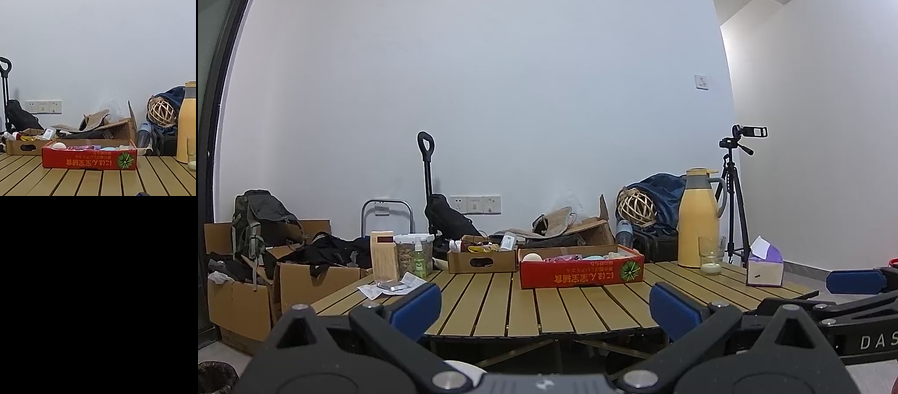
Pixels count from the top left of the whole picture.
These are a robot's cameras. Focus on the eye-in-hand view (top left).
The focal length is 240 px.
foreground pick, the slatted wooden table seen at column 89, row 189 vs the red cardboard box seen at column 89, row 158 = The slatted wooden table.
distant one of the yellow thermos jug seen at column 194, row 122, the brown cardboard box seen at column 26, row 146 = The brown cardboard box.
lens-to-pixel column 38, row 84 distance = 64 inches.
